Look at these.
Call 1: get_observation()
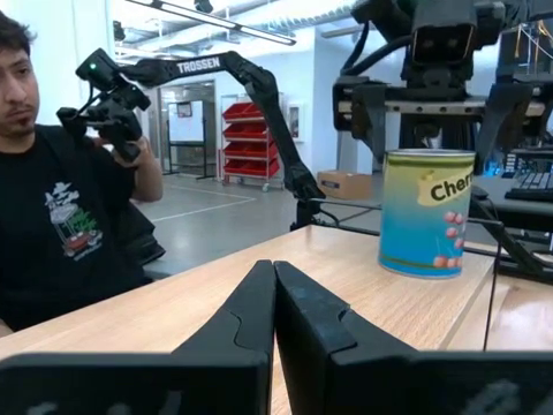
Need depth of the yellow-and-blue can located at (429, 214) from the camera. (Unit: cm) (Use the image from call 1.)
29.0

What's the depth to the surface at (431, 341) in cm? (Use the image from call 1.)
21.9

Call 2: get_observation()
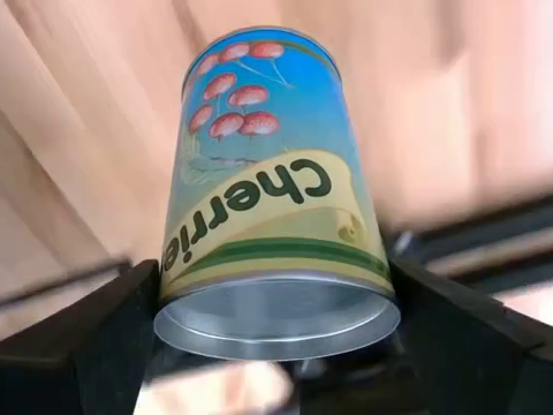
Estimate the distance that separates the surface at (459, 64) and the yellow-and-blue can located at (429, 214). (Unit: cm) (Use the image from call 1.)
15.3

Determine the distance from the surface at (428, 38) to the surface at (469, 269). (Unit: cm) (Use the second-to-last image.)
20.0

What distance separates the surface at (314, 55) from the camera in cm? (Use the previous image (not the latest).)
493.0

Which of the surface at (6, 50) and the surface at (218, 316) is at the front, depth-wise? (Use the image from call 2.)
surface at (218, 316)

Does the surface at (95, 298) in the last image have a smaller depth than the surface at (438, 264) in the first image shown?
yes

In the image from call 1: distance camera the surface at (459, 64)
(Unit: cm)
34.7

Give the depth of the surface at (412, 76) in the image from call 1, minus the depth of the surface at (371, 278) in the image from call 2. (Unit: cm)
26.3

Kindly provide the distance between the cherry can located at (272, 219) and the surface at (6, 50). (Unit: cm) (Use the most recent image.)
22.2

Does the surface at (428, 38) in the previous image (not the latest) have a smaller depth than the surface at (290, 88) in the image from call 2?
no

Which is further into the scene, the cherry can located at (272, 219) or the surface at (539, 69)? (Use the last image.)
surface at (539, 69)

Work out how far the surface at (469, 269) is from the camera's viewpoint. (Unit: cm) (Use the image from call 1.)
33.0

